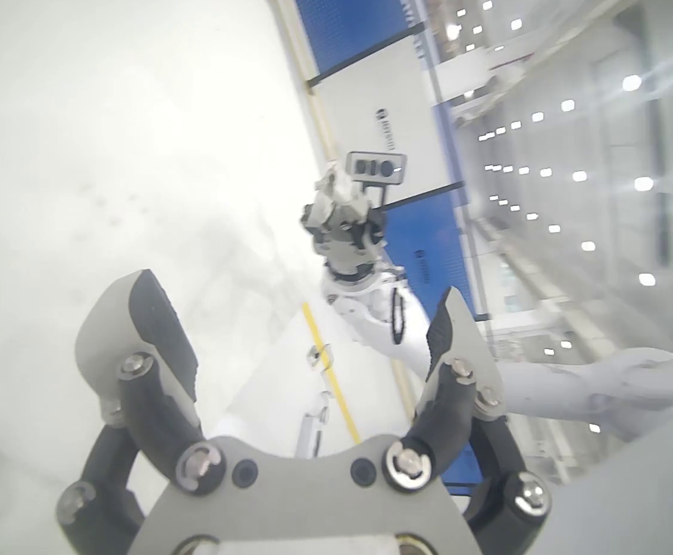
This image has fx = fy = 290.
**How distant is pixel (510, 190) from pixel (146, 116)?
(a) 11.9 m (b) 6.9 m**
b

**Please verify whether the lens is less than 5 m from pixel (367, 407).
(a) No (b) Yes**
b

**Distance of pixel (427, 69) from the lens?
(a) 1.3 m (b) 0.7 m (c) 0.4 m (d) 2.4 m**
d

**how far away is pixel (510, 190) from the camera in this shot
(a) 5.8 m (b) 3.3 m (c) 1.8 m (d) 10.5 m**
a

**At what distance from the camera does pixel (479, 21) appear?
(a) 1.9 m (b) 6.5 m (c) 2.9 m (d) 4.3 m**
d

